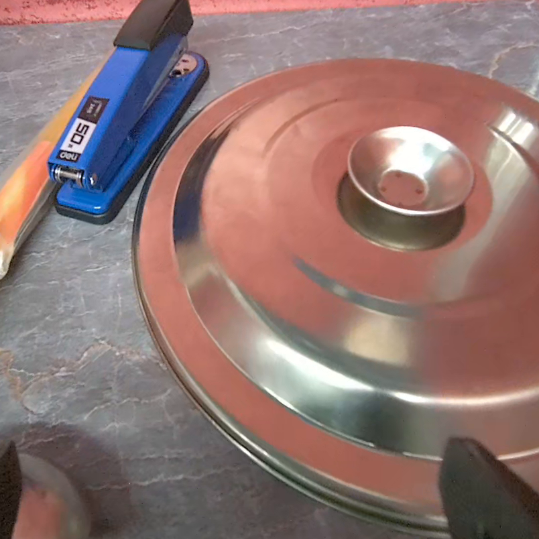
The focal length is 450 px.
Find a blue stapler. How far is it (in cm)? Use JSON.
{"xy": [148, 81], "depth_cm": 26.3}
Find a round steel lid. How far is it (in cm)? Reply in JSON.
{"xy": [358, 330], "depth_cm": 18.0}
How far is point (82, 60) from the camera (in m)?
0.354
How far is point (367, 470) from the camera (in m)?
0.156
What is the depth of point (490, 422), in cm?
15.9
